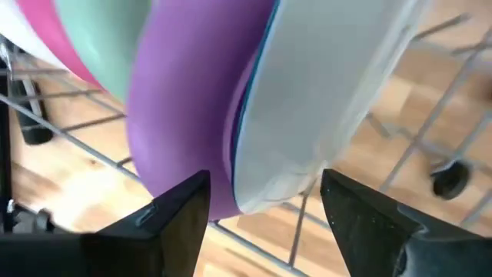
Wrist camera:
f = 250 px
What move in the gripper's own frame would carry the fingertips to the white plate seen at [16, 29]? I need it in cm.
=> Looks like 15.3 cm left, 6.4 cm up and 7.1 cm forward.
